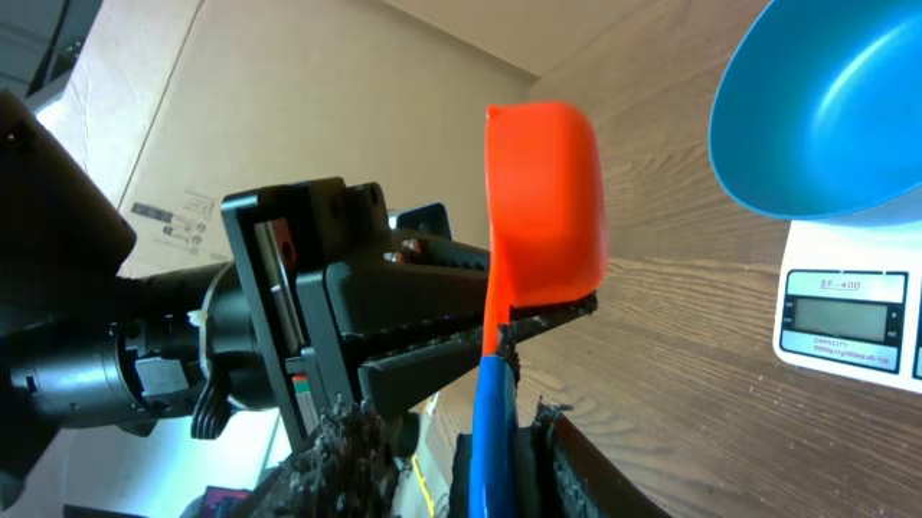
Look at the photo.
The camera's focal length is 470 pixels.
The real width of the orange scoop at (549, 246) is roughly 1.2 in.
Comparing the blue handle at (491, 487) with the white scale at (850, 288), the object at greater depth is the white scale.
Weighing the orange scoop at (549, 246) against the blue bowl at (814, 138) for camera distance, the nearer is the orange scoop.
The length of the orange scoop at (549, 246) is about 2.2 in.
The Euclidean distance from the blue handle at (491, 487) to the orange scoop at (549, 246) measures 2.6 in.
